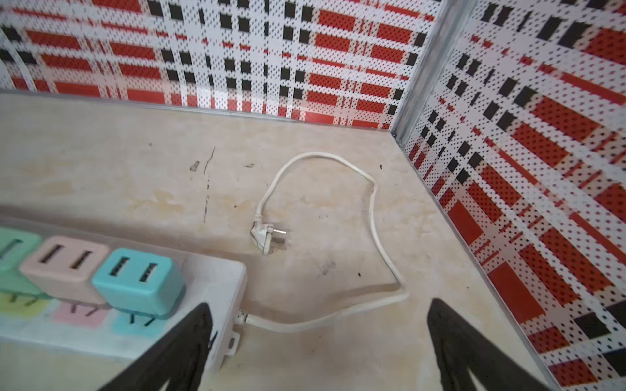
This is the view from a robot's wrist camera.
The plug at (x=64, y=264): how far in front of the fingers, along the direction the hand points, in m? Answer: That'd be 0.042 m.
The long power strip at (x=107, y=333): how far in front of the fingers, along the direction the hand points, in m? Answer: That'd be 0.035 m.
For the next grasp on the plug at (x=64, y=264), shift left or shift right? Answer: The answer is left.
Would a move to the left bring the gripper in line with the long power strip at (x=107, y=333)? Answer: Yes.
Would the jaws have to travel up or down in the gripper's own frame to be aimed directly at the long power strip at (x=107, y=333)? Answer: It's down.
